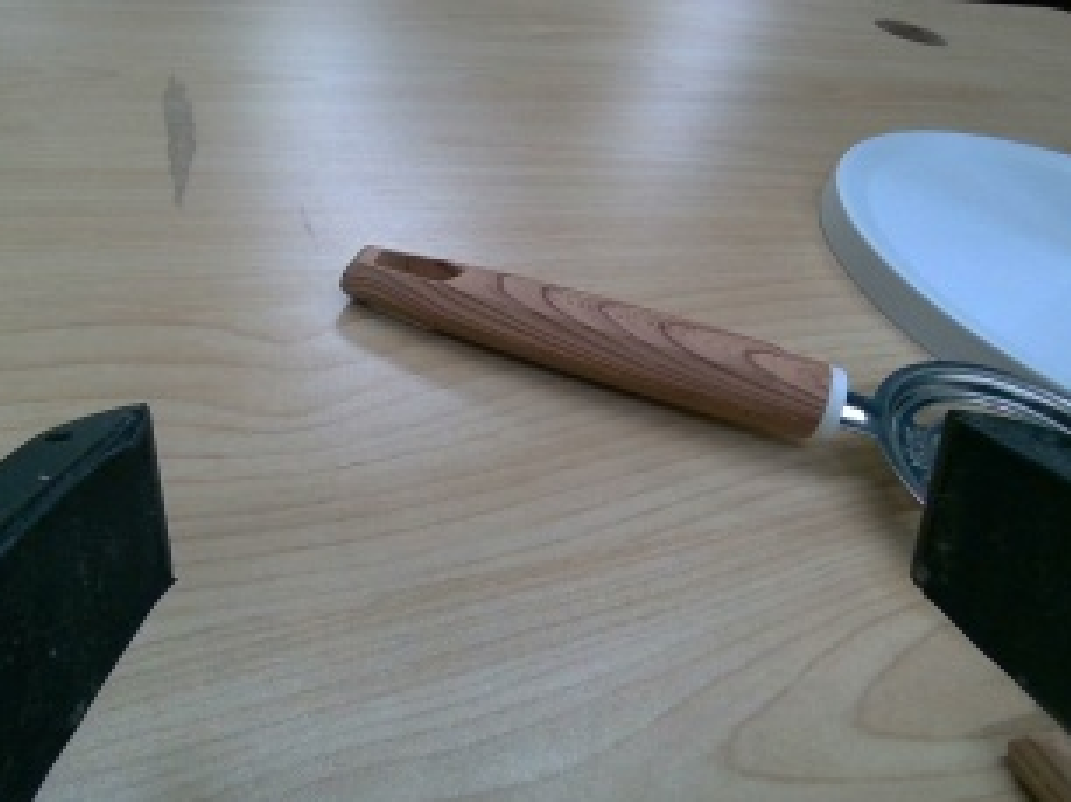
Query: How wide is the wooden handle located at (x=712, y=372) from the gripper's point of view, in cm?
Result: 2 cm
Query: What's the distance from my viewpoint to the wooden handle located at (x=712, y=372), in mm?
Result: 171 mm
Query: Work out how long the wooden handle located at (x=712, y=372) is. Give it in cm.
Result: 12 cm
